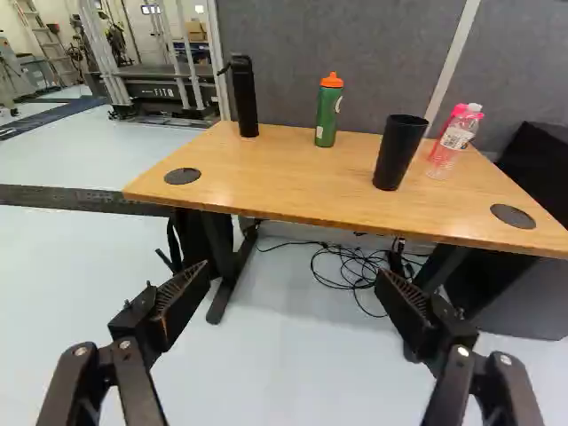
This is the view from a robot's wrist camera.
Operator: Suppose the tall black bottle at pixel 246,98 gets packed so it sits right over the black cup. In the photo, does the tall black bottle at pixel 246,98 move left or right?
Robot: right
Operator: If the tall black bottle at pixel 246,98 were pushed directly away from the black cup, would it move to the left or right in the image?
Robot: left
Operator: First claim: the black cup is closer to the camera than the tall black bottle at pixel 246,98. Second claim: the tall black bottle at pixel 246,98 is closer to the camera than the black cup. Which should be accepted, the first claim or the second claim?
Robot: the first claim
